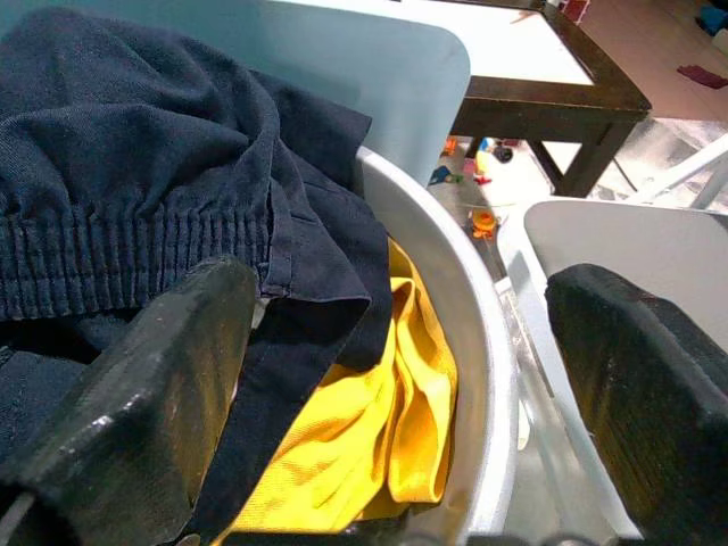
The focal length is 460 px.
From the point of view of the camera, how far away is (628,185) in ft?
4.146

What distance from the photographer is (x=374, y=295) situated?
239 millimetres

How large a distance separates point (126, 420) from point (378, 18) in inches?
11.85

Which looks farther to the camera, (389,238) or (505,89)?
(505,89)

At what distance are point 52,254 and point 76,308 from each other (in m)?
0.018

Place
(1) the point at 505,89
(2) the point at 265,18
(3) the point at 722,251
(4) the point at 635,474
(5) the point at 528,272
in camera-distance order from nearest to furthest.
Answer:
(4) the point at 635,474
(2) the point at 265,18
(5) the point at 528,272
(3) the point at 722,251
(1) the point at 505,89

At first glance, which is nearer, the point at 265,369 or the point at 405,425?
the point at 265,369

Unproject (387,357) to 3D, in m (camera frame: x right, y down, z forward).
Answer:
(0.012, 0.047, 0.240)

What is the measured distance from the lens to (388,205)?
29.1cm

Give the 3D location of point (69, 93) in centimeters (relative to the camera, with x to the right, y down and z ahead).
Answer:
(-9.4, -5.5, 14.7)

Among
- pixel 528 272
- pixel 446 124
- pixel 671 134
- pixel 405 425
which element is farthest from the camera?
pixel 671 134

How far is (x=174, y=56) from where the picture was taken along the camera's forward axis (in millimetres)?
174

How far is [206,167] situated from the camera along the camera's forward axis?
159 millimetres

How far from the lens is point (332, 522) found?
0.652 feet

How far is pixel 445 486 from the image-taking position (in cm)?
20.6

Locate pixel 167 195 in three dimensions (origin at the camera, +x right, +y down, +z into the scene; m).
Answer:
(-0.064, -0.024, 0.151)

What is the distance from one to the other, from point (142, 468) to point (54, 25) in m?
0.165

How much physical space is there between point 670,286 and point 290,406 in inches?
19.29

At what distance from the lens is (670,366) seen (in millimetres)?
65

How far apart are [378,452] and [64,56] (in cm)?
20.7

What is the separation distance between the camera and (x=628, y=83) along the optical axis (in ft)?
2.457

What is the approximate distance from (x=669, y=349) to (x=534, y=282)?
416mm
